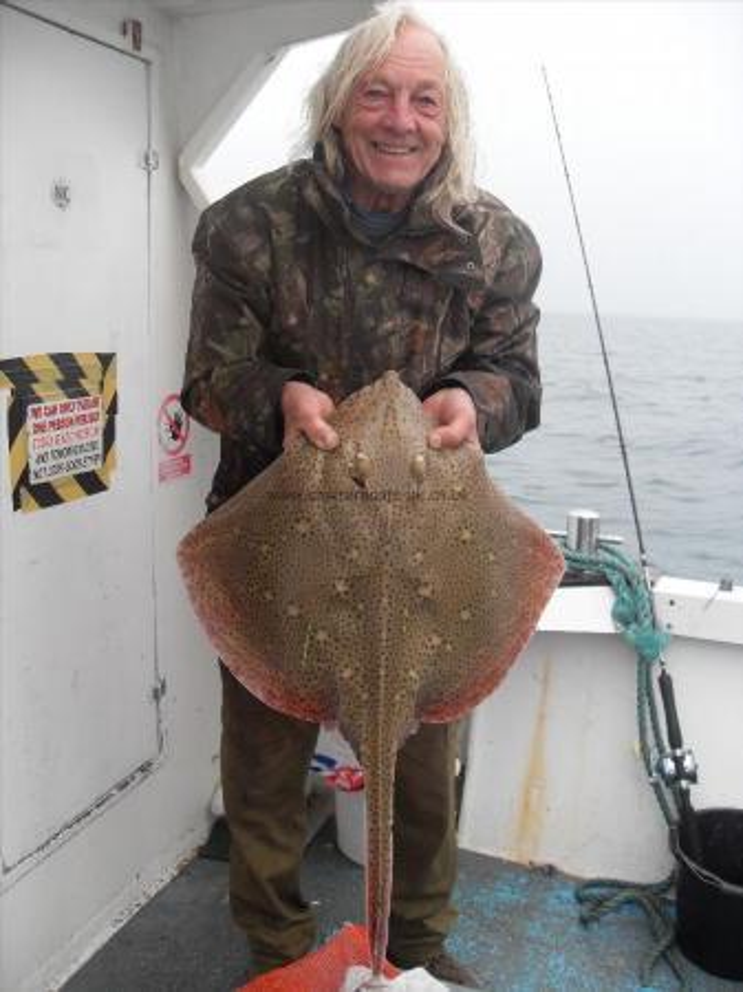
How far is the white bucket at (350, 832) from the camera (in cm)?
379.3
